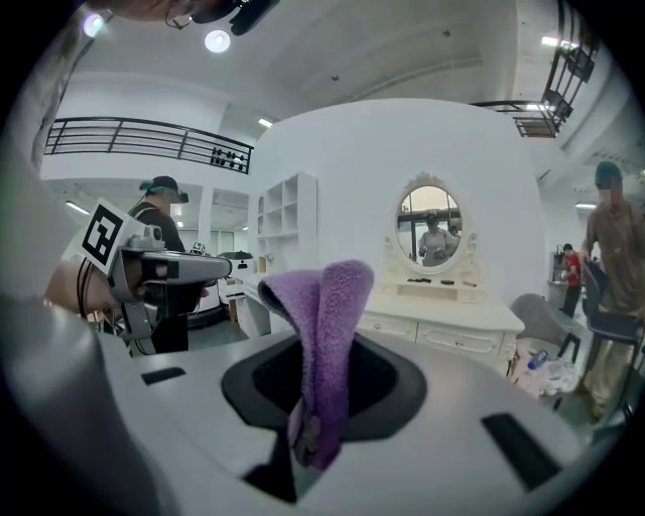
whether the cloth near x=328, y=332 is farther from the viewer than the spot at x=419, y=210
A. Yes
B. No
B
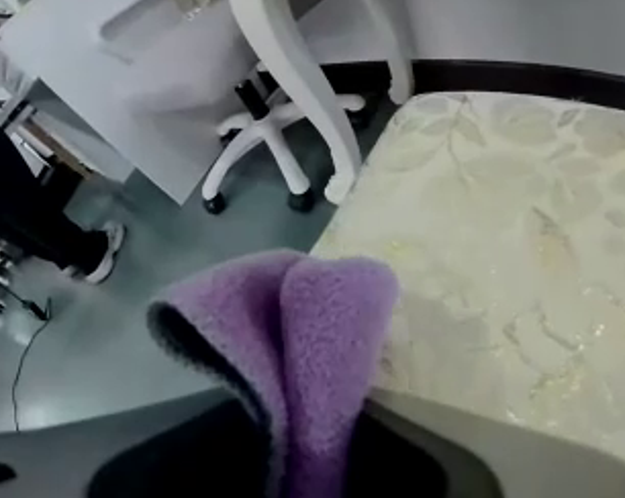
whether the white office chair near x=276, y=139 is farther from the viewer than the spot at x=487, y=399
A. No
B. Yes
B
